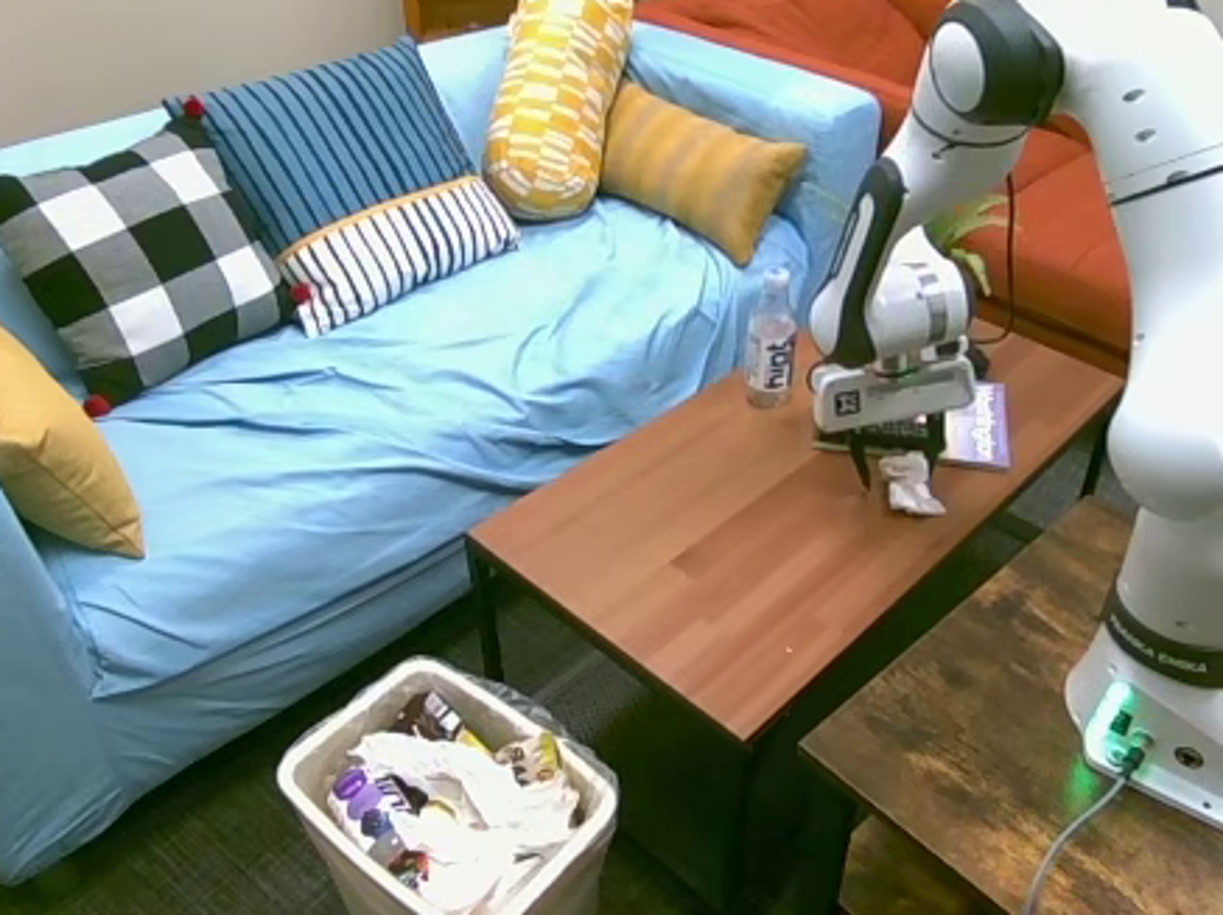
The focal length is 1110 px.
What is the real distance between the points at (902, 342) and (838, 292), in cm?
9.0
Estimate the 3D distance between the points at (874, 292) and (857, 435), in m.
0.292
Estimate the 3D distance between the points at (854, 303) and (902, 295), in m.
0.067
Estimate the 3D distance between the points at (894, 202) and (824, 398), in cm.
34.2
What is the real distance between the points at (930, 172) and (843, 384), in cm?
36.1
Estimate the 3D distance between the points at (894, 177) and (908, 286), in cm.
16.5
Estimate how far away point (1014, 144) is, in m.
0.995
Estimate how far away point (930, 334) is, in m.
1.184
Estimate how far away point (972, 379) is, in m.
1.346
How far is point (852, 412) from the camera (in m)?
1.347
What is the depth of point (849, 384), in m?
1.330
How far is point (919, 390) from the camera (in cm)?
134.7
